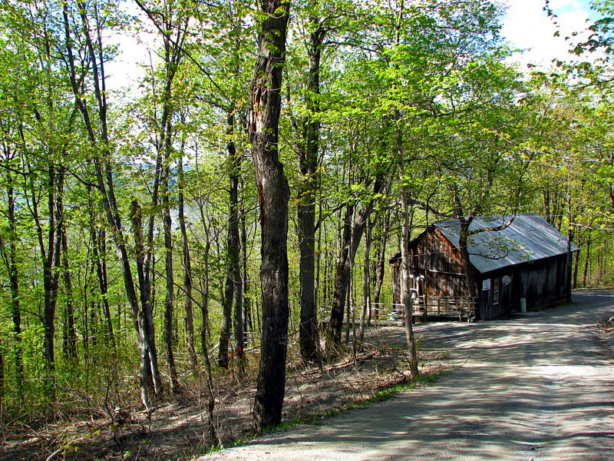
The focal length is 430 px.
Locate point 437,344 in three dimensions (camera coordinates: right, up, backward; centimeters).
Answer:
(508, -442, -1681)

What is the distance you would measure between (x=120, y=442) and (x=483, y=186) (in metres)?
16.1

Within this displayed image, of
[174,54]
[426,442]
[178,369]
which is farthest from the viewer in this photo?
[178,369]

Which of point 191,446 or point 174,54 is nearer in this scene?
point 191,446

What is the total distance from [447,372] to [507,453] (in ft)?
20.6

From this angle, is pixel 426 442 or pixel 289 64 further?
pixel 289 64

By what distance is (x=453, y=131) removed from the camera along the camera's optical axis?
12.9m

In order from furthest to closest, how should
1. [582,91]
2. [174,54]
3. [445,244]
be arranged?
[445,244] → [174,54] → [582,91]

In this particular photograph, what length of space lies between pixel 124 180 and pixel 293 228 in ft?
42.0

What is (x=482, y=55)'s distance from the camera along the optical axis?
14969mm

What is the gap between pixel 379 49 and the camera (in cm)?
1261

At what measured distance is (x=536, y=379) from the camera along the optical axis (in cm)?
1034

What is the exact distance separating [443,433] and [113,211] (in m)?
8.49

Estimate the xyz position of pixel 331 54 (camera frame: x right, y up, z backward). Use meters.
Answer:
(0.82, 5.99, -14.73)

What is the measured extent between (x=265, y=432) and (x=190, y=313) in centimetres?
299

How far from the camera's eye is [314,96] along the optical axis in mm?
11617

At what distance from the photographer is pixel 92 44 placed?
11.3 meters

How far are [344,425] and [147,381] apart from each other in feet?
22.8

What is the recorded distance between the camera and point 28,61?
45.5 feet

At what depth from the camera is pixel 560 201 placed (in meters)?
38.0

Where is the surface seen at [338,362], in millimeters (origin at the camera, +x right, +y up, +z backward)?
(936, -3870, -12742)

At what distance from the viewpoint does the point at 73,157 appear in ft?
36.4
